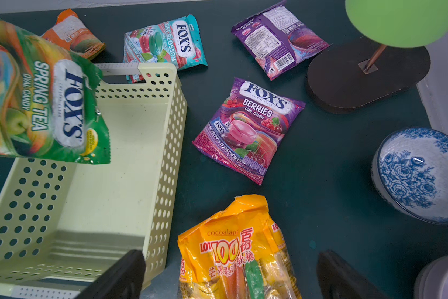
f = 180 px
keeping the gripper still, which horizontal direction in the frame should the blue-patterned bowl at [424, 173] go to line up with it?
[A] left
[B] right
A
Is the yellow-green candy packet horizontally offset to the right of the gripper?
[A] Yes
[B] No
B
The yellow-green candy packet is the goal: which vertical direction on screen gets the blue-patterned bowl at [424, 173] there?
[A] up
[B] down
A
